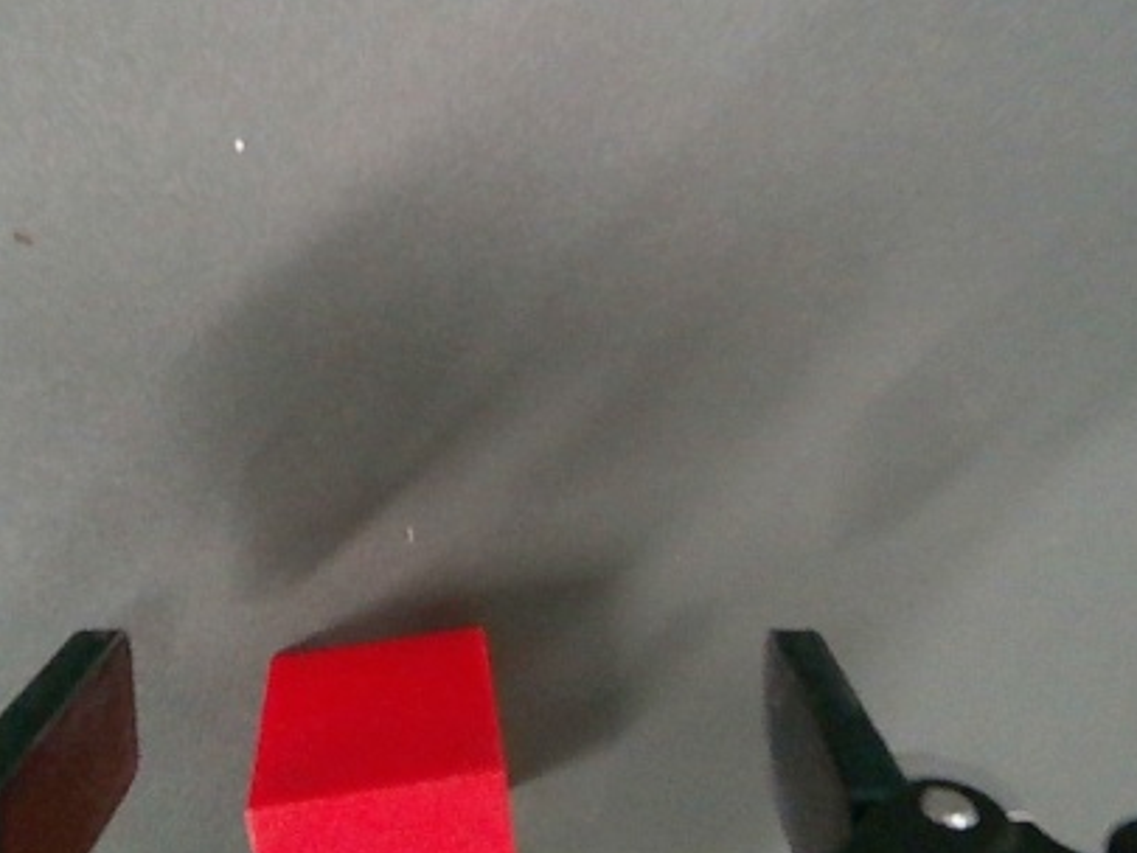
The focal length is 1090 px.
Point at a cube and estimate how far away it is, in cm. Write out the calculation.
Position in the image: (386, 792)
Edges: (249, 818), (506, 790)
Apparent size = √((506 - 249)² + (818 - 790)²) = 259 px
Actual size ≈ 3.3 cm
Distance from the camera = focal length · actual size / apparent size = 1090 · 3.3 / 259 = 13.9 cm
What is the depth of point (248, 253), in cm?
16.1
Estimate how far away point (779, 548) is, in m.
0.183
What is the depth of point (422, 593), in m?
0.178
